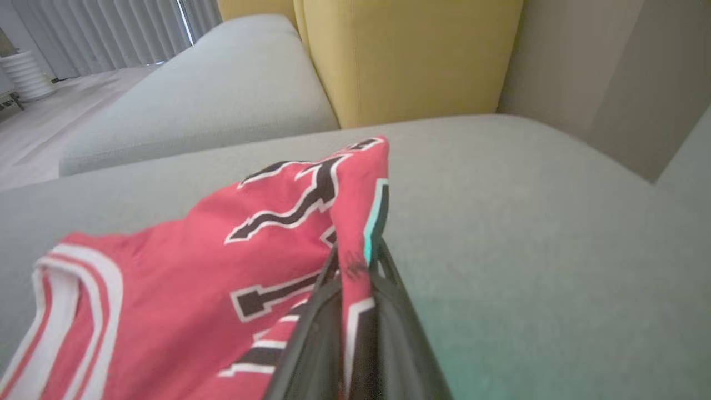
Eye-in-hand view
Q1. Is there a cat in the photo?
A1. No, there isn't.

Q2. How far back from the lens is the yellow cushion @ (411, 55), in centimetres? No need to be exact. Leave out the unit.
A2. 43

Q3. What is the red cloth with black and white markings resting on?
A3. The red cloth is on a grey upholstered seat.

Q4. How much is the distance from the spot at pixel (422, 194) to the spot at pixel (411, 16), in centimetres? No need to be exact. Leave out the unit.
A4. 31

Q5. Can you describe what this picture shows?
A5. A dark gripper is at a piece of red fabric with black and white markings on a grey sofa, with a yellow cushion behind it and vertical blinds in the background.

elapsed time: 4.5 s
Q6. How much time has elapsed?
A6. 4.5 s

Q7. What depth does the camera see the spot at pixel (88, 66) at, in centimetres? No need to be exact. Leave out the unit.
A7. 283

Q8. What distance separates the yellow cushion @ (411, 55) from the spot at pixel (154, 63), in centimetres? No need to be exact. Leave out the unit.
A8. 376

